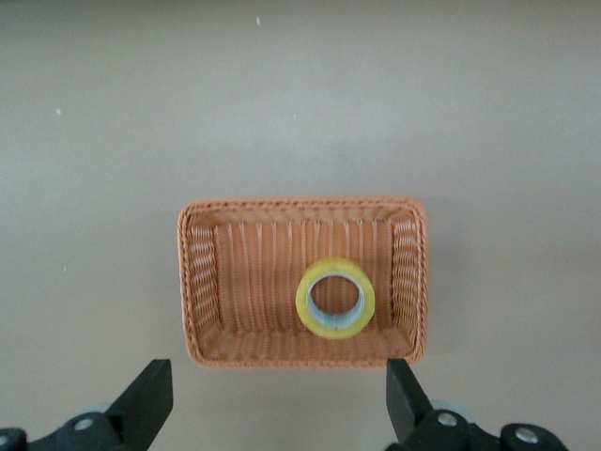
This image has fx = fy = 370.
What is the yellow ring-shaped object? A roll of tape
From this vantage point, how far off is the basket near (188, 283)? (in cm) 51.0 centimeters.
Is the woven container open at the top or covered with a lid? It is open at the top, with no lid on it.
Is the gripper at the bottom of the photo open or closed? It is open
